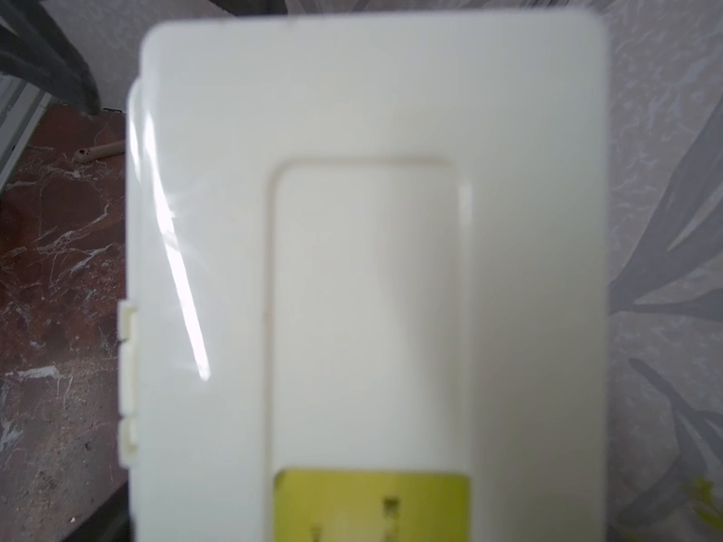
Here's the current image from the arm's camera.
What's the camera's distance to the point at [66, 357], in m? I'd estimate 0.298 m.
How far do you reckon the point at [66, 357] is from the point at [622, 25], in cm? Estimated: 73.9 cm.
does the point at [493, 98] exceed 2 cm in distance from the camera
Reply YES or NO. YES
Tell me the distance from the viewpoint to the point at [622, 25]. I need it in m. Estimated at 0.407 m.
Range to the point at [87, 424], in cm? Close to 28.1 cm.
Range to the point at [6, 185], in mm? I'd estimate 353 mm.
